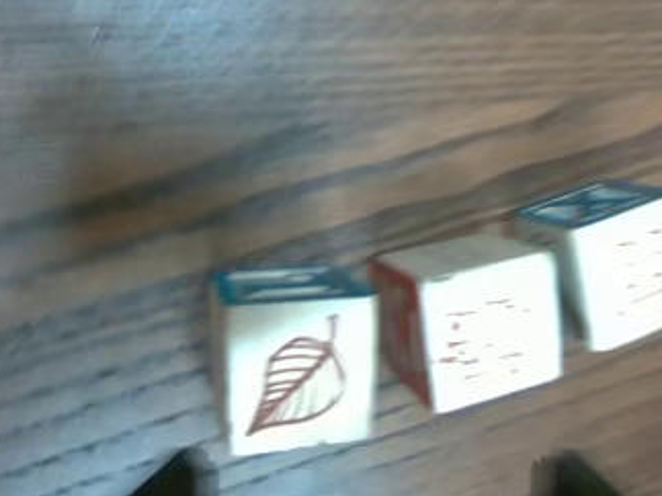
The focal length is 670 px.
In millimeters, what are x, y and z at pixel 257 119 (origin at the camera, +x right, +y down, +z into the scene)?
(-16, -28, 147)

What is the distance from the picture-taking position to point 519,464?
0.184 m

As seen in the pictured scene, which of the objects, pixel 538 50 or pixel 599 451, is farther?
pixel 599 451

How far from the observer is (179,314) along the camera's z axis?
0.495ft

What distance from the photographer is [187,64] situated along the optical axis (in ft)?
0.465

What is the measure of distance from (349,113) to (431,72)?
2.2 cm

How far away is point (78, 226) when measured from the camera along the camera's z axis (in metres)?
0.142

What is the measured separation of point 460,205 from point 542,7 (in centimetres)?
5.3

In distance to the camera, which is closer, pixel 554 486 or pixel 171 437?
pixel 554 486

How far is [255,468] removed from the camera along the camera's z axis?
0.532 feet

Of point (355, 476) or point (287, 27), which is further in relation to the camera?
point (355, 476)

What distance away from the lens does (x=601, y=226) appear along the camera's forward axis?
0.142 m

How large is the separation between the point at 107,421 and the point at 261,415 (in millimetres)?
44

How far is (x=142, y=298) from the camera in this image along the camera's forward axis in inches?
5.82

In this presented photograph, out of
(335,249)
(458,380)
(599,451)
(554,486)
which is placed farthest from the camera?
(599,451)

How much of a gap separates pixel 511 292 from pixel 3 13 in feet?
0.376

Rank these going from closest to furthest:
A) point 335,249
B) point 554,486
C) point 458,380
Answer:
point 554,486 → point 458,380 → point 335,249

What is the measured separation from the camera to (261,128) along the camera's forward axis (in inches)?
5.83

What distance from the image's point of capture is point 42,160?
0.138 meters

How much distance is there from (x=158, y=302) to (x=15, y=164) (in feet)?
0.132

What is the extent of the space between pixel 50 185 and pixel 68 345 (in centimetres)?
3.4

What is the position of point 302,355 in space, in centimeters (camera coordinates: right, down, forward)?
(-0.5, 2.1, 12.7)

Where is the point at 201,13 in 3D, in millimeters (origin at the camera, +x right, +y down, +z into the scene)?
(-27, -49, 141)
